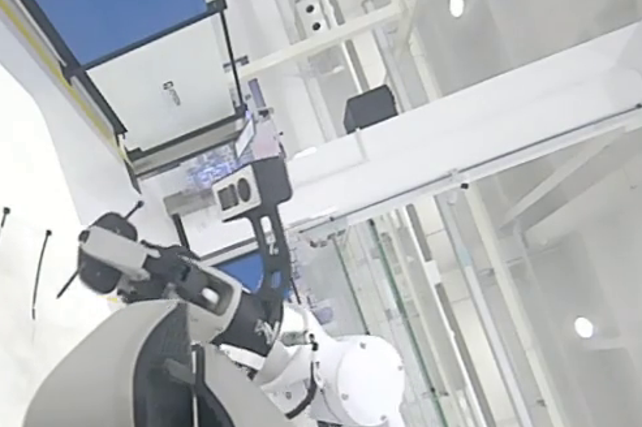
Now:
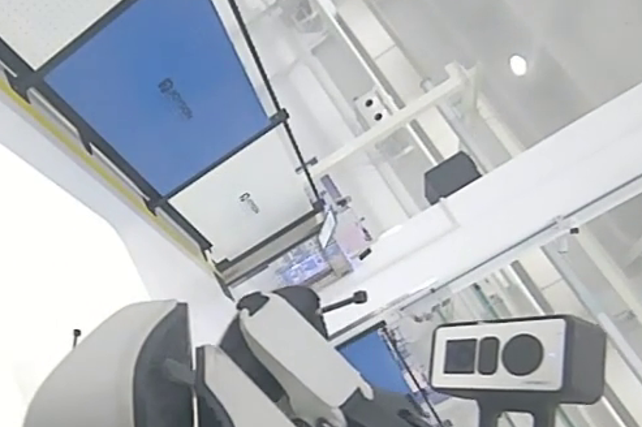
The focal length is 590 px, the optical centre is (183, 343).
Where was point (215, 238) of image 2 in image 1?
[130, 124]
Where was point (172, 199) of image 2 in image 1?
[90, 71]
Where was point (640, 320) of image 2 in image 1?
[497, 278]
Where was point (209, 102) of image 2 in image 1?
out of view
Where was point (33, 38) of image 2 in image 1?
out of view
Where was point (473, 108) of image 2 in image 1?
[405, 41]
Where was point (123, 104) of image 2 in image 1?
out of view
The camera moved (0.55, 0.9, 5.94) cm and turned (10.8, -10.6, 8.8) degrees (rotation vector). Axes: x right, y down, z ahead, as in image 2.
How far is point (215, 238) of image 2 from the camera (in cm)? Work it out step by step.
Same point in image 1: (130, 124)
Lens distortion: small
Corrected for the turn = (130, 124) rotated by (-10.8, 10.6, -8.8) degrees = (216, 246)
Parallax in y = 246 - 238 = 8 px, too small to triangulate
Depth by eye ~ 405.7 cm
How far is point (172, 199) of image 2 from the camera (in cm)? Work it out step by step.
Same point in image 1: (90, 71)
Lens distortion: small
Corrected for the turn = (90, 71) rotated by (-10.8, 10.6, -8.8) degrees = (173, 207)
Parallax in y = 207 - 199 = 8 px, too small to triangulate
Depth by eye ~ 349.9 cm
